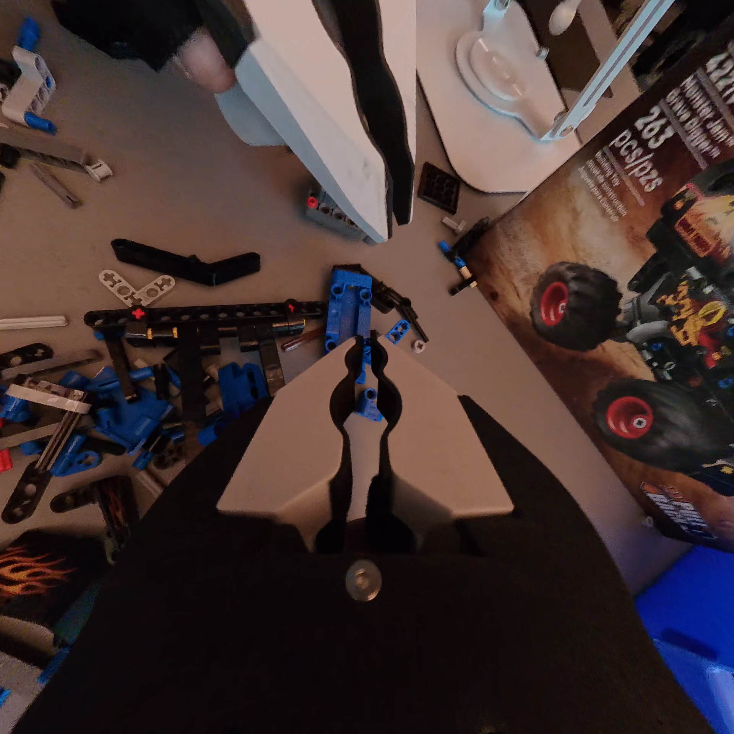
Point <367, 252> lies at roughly 19.9cm from the camera.
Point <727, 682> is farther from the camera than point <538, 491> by 8.4cm.
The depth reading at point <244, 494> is 6.7cm.
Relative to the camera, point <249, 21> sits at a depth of 6.8cm.
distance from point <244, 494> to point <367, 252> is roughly 16.8cm
